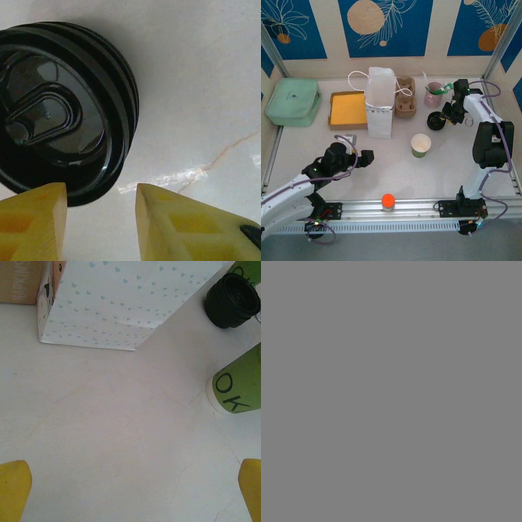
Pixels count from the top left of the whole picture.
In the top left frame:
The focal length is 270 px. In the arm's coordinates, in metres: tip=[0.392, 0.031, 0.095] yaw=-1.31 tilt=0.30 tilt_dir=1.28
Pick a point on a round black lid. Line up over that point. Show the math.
Round black lid: at (41, 116)
Spot straight below the gripper: (119, 151)
Offset right in the picture ≈ -0.048 m
Offset up in the picture ≈ 0.005 m
Picture right, in the arm's axes = (cos(yaw), sin(yaw)) = (cos(-1.31), sin(-1.31)) = (0.258, -0.966)
Picture up, in the arm's axes = (-sin(yaw), cos(yaw)) = (0.966, 0.258)
Move = offset right × picture right + offset up × picture up = -0.048 × (0.258, -0.966) + 0.005 × (0.966, 0.258) = (-0.008, 0.048) m
New position = tip + move = (0.392, 0.031) + (-0.008, 0.048) = (0.384, 0.079) m
Length of the move = √((-0.008)² + 0.048²) = 0.049 m
Lined up already (within 0.02 m)? 0.049 ≥ 0.02, so no
